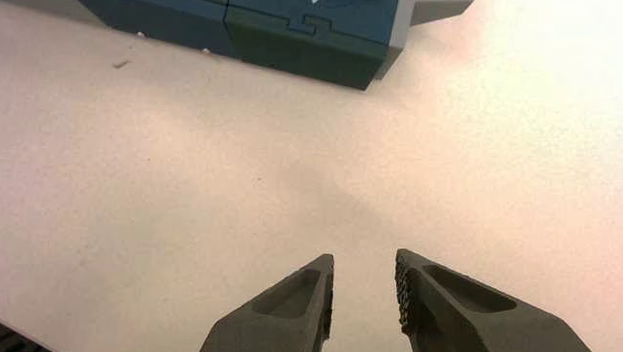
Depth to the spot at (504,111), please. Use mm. 342 millimeters
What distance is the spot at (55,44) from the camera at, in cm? 33.6 centimeters
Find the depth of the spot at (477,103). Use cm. 34.1 centimeters
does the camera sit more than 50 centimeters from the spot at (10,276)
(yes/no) no
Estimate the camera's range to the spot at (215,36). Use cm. 28.5 centimeters
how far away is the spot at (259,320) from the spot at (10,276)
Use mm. 332 millimeters
